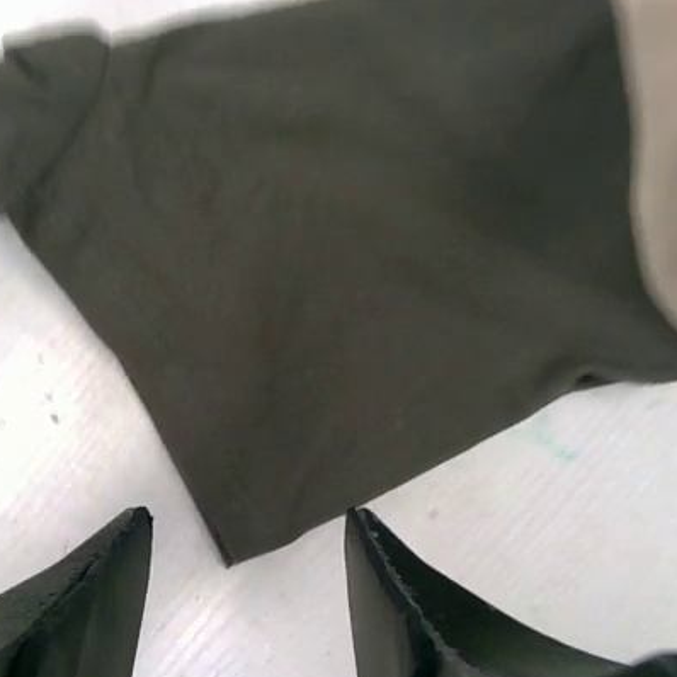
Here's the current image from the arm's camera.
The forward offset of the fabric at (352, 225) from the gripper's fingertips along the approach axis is 11.5 cm.
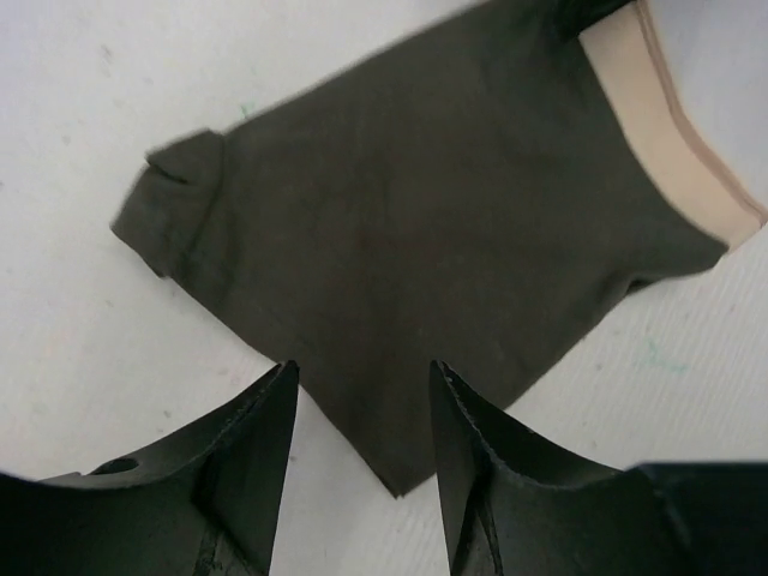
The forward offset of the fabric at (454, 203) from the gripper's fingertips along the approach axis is 9.1 cm.
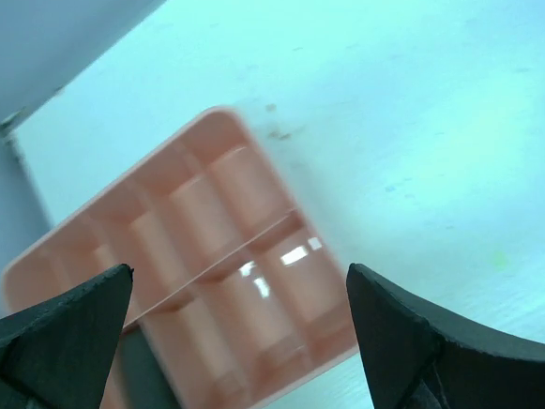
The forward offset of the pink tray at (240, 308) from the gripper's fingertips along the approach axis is 9.5 cm.
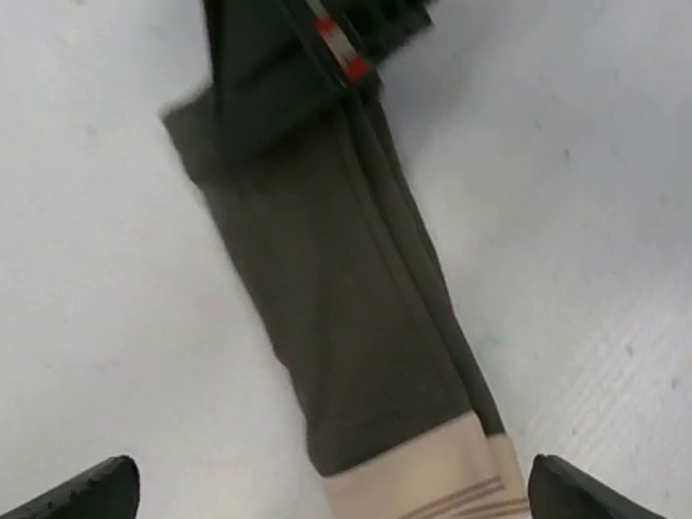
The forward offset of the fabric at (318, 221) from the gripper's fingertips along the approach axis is 17.1 cm.
